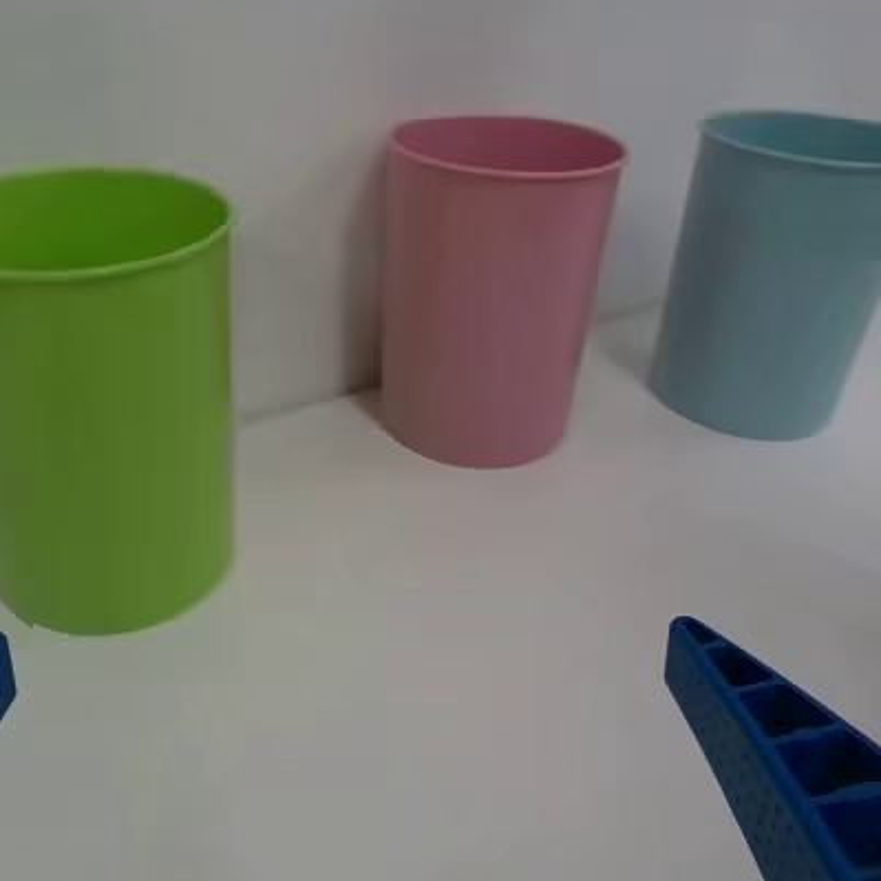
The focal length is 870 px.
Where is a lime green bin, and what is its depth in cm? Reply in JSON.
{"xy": [96, 402], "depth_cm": 40.8}
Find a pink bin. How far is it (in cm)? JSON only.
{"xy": [486, 303], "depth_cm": 56.5}
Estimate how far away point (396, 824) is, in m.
0.388
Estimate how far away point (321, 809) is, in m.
0.395
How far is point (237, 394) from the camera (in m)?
0.667
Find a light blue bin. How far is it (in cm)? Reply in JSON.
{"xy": [773, 281], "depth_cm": 61.8}
